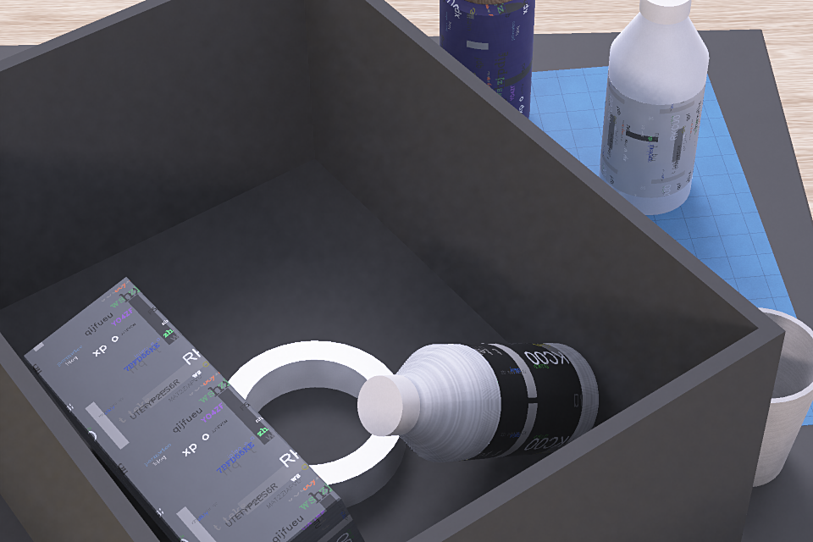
Q1. So how far away from us is the bottle near (x=483, y=400) in this picture in cm? Just the number.
A1. 85.1

Q2. So how far away from us is point (x=212, y=357) in this picture in cm? Just the number.
A2. 100.2

Q3. So how far away from us is point (x=64, y=267) in this picture in cm? Just the number.
A3. 104.4

Q4. So how far away from us is point (x=193, y=205) in this picture in cm? Just the number.
A4. 108.1

Q5. So how far away from us is point (x=650, y=41) in this picture in cm? Just the number.
A5. 100.6

Q6. So how far away from us is point (x=203, y=541) in this picture in cm? Just the number.
A6. 79.4

